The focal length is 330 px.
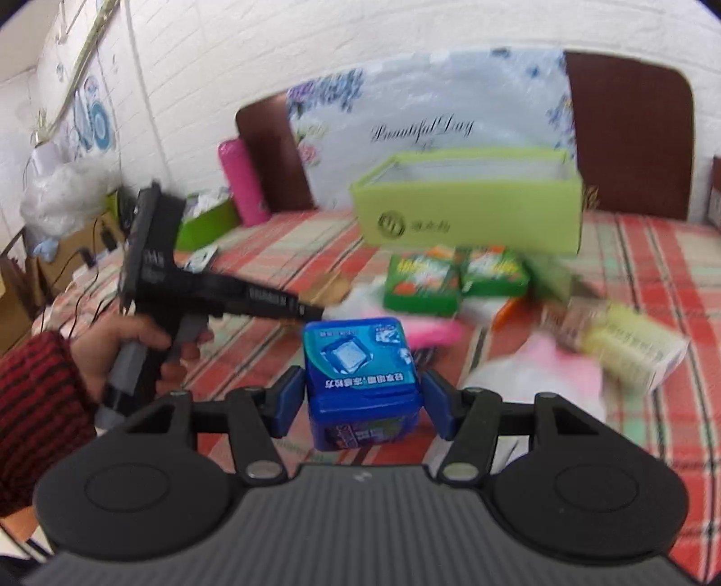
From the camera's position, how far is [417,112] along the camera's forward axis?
46.7 cm

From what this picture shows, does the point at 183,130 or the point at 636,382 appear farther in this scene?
the point at 183,130

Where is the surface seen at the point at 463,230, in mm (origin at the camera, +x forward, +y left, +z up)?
(375, -120, 71)

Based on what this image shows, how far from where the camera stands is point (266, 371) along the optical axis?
29.9 centimetres

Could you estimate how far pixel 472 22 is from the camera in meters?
0.357

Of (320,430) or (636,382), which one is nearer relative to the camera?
(320,430)

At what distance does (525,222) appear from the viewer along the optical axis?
33.2cm

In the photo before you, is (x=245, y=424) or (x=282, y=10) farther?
(x=282, y=10)

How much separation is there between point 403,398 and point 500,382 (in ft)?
0.305

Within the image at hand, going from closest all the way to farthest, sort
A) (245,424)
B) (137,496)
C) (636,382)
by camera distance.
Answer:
(137,496) < (245,424) < (636,382)

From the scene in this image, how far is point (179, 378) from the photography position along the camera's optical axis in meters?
0.223

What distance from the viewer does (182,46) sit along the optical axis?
0.580 metres

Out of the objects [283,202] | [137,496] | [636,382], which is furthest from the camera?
[283,202]

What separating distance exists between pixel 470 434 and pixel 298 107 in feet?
2.043

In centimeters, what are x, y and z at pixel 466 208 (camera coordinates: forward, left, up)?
(35.7, -11.8, 9.3)

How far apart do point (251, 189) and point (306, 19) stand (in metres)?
0.370

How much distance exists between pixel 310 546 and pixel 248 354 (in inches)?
12.15

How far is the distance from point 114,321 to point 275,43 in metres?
0.596

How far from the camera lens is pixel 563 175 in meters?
0.397

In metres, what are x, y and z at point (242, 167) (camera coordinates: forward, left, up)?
(0.627, 0.244, 0.257)

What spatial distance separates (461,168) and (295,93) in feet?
1.099

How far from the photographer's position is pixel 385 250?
1.425ft

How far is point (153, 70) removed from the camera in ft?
2.158
